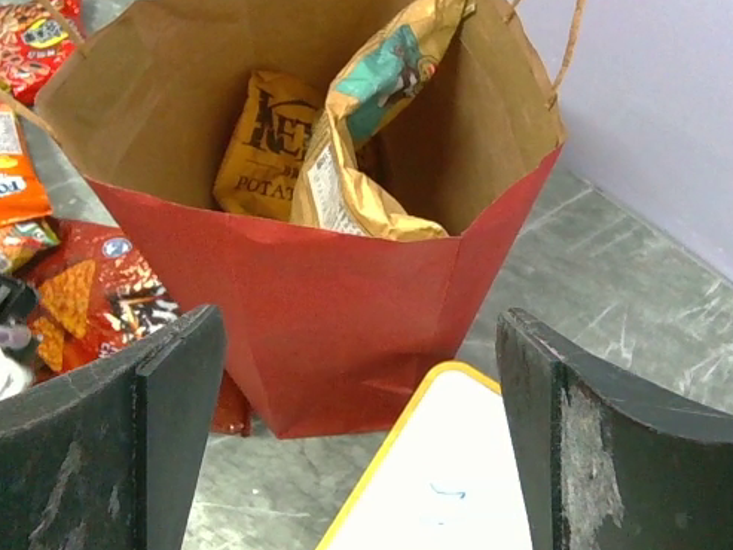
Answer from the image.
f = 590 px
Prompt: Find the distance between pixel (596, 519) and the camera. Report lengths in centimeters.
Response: Approximately 8.2 cm.

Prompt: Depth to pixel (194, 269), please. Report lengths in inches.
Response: Approximately 12.7 in.

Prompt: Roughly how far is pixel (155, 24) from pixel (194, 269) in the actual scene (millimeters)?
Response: Approximately 171 mm.

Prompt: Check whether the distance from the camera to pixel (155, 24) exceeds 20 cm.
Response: Yep.

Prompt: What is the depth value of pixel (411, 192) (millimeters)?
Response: Approximately 533 mm.

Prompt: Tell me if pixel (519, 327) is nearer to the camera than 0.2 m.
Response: Yep.

